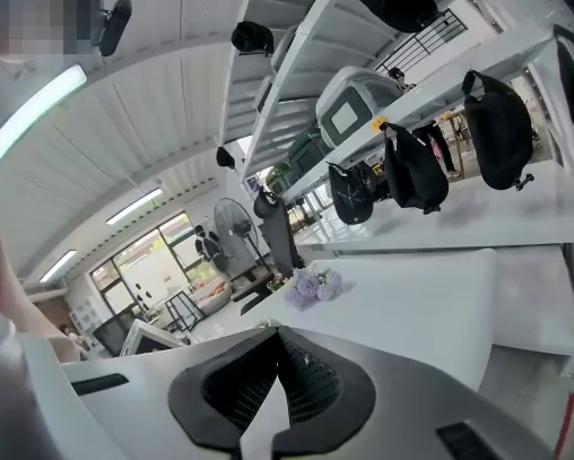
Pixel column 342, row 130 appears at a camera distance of 0.62 metres.
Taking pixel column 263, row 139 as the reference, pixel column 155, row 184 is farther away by 1.82 metres.
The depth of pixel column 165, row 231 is 3.71 metres.
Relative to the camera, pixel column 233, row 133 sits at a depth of 1.50 metres.
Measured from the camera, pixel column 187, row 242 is 3.87 metres away.
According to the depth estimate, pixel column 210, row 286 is 3.66 metres from the camera.
